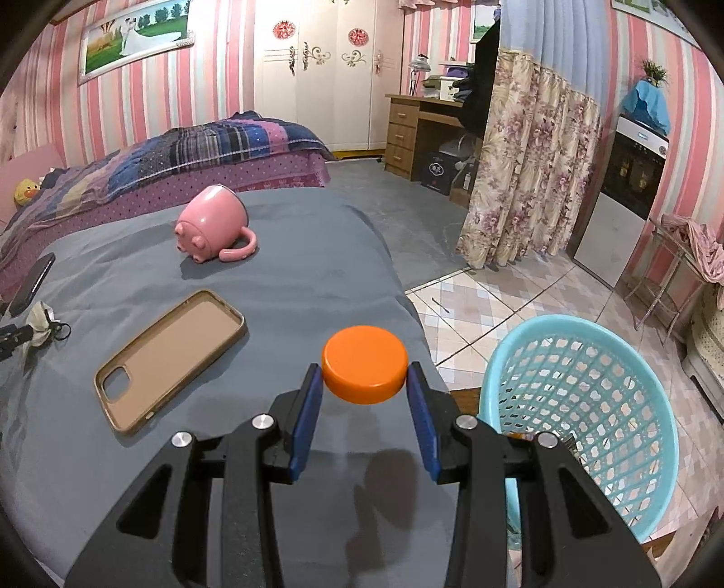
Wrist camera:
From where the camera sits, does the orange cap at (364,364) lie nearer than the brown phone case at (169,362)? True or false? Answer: true
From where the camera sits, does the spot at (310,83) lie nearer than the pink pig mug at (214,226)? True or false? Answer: false
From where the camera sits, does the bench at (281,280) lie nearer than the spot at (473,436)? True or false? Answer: false
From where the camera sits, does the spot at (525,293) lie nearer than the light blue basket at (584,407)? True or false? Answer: false
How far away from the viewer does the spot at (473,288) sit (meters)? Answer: around 1.096 m
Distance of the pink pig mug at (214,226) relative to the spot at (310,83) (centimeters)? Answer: around 257.5 cm
